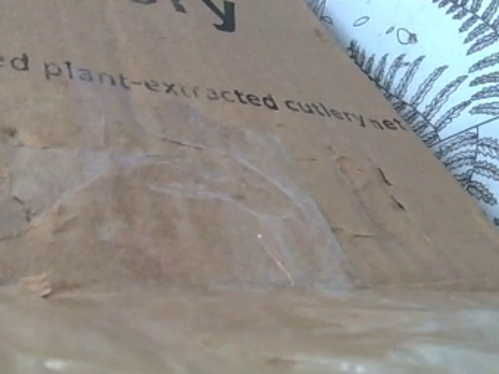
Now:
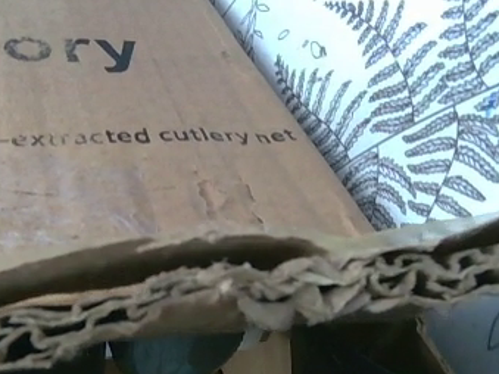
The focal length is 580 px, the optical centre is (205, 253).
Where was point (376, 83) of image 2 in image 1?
[479, 68]
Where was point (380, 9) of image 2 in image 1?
[490, 0]
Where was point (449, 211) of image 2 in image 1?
out of view
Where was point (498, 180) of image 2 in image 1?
out of view
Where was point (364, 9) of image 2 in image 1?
[469, 0]
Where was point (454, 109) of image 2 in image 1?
out of view
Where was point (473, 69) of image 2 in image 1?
out of view
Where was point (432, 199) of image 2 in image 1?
out of view
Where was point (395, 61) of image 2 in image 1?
out of view
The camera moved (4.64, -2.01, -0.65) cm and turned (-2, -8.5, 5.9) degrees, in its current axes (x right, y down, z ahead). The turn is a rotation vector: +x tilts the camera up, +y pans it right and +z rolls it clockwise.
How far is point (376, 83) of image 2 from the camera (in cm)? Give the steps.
In image 1: (479, 68)
Lens distortion: small
Without the rotation = (479, 68) rotated by (2, 8.5, -5.9) degrees = (573, -6)
Parallax in x = 573 - 376 = 197 px
Pixels from centre = 573 - 205 = 368 px
Depth = (focal length * move right - pixels from centre * move ahead) / parallax = (580 * 4.64 - 368 * (-0.65)) / 197 = (2691.2 - (-239.2)) / 197 = 2930.4 / 197 = 14.9 cm
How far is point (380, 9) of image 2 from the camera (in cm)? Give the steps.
In image 1: (490, 0)
Lens distortion: small
Without the rotation = (490, 0) rotated by (2, 8.5, -5.9) degrees = (580, -84)
Parallax in x = 580 - 380 = 200 px
Pixels from centre = 580 - 205 = 375 px
Depth = (focal length * move right - pixels from centre * move ahead) / parallax = (580 * 4.64 - 375 * (-0.65)) / 200 = (2691.2 - (-243.75)) / 200 = 2934.95 / 200 = 14.7 cm
